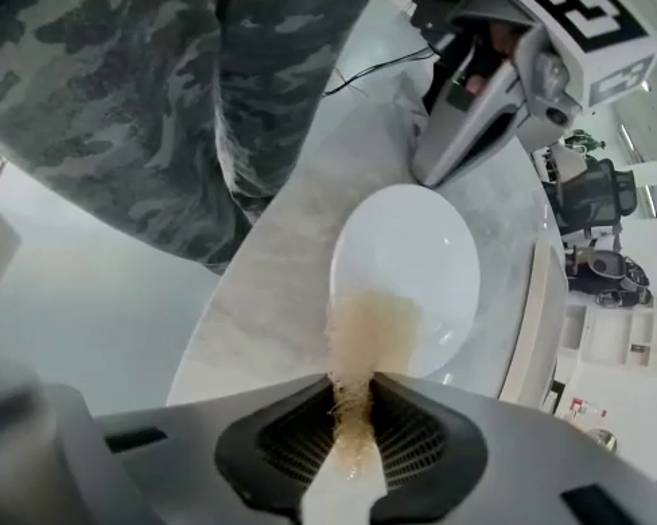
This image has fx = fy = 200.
Query: What is the depth value of the point at <478, 158>? A rough figure will do.
Result: about 12cm
Query: Please report the distance between the lens and the plate at pixel <419, 255>. A rough figure will do.
Result: about 17cm
Query: Depth of the point at <296, 319> from the viewer? A rough figure will do.
Result: about 13cm
Query: does the point at <473, 135> sit closer to the lens than the point at <488, 96> does
Reply YES or NO.
Result: NO
